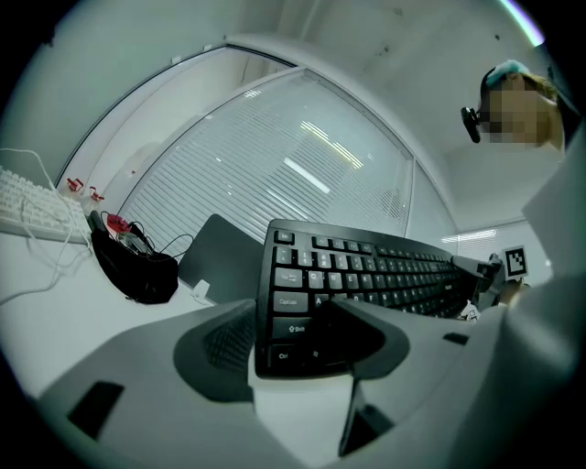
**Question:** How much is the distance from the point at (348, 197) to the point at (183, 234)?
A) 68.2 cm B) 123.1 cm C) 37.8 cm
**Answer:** A

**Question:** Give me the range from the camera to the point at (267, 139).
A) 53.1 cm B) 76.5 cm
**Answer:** A

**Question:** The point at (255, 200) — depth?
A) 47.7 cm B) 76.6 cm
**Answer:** A

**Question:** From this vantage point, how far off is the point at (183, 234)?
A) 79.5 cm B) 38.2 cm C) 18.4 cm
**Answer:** B

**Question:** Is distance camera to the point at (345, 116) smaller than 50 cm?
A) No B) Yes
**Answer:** A

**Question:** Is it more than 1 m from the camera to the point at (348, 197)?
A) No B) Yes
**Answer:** A

